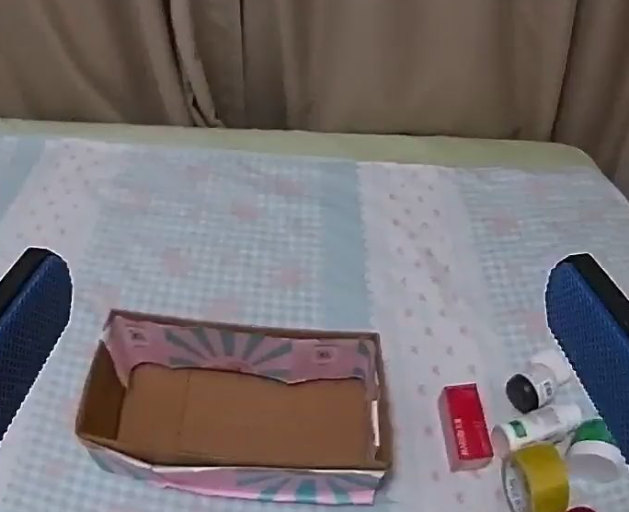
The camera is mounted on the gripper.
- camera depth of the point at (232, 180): 99 cm
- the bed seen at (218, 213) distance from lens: 93 cm
